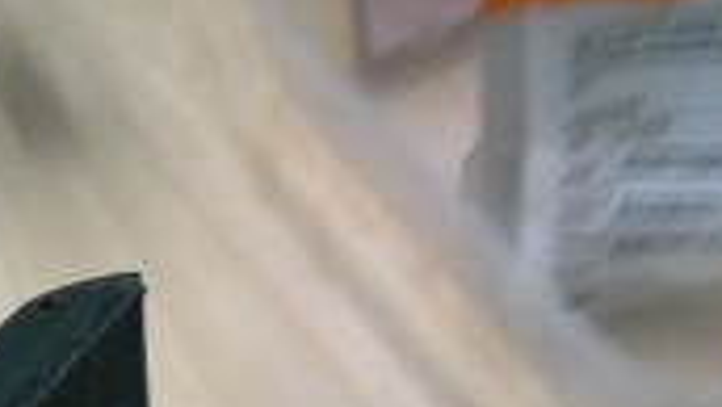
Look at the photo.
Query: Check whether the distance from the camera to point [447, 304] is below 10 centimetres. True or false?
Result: False.
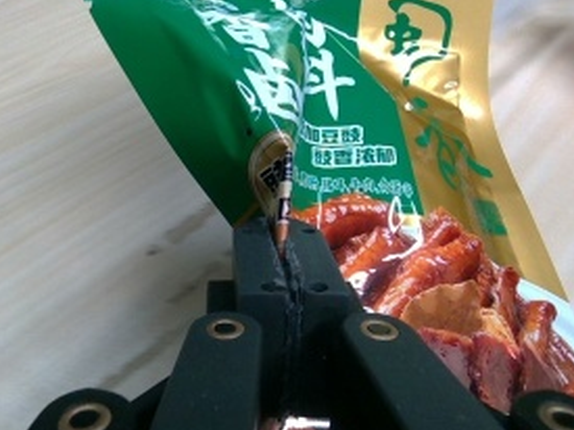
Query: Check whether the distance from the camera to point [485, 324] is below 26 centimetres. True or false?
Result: True.
